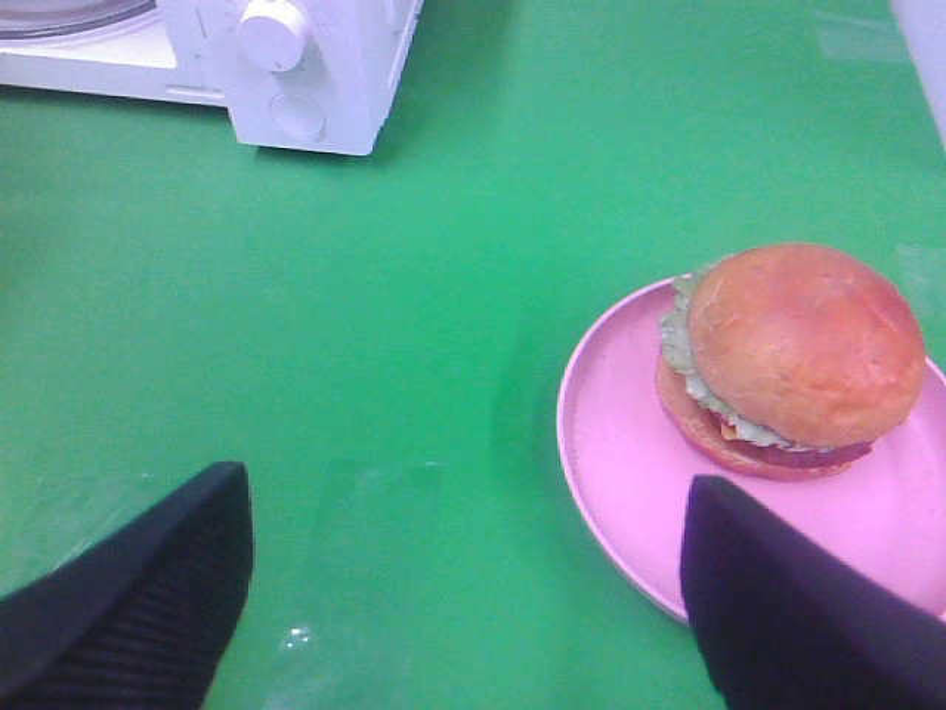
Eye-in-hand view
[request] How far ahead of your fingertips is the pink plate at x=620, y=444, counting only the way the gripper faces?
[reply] The remaining forward travel before the fingers are even with the pink plate at x=620, y=444 is 9.1 inches.
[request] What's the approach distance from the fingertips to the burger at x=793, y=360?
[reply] Moving straight along its axis, the tool tip reaches the level of the burger at x=793, y=360 after 7.4 inches.
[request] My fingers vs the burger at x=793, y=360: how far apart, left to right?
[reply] Taken left-right from the claw, the burger at x=793, y=360 is located 5.5 inches right.
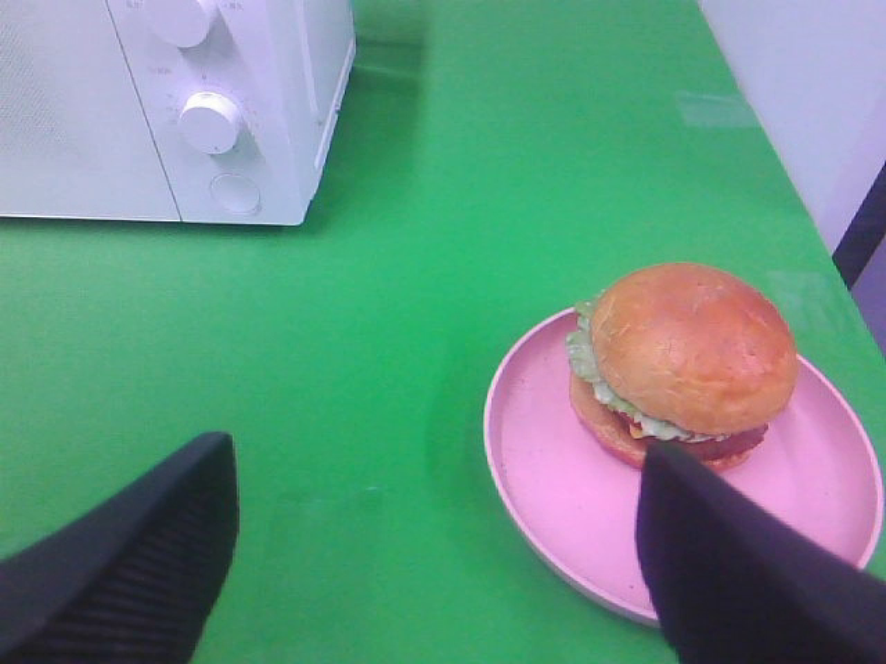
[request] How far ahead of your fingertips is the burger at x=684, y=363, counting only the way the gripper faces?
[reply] The remaining forward travel before the fingers are even with the burger at x=684, y=363 is 8.0 inches.
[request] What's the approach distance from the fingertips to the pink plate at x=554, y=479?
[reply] Moving straight along its axis, the tool tip reaches the level of the pink plate at x=554, y=479 after 8.6 inches.
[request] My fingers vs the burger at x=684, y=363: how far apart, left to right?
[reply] Taken left-right from the claw, the burger at x=684, y=363 is located 4.8 inches right.
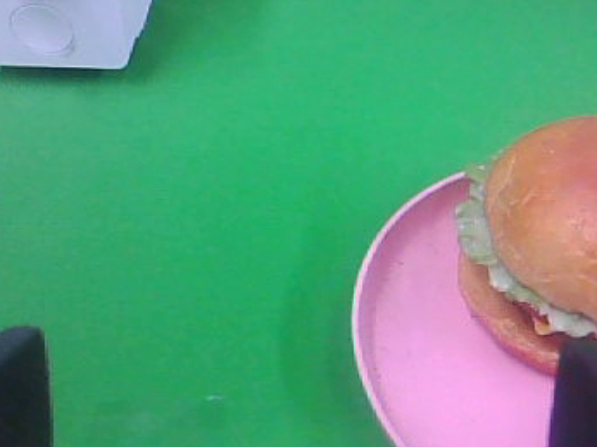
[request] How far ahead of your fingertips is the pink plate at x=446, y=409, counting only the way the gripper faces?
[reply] The remaining forward travel before the fingers are even with the pink plate at x=446, y=409 is 8.2 inches.
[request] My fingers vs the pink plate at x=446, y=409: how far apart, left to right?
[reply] Taken left-right from the claw, the pink plate at x=446, y=409 is located 2.5 inches right.
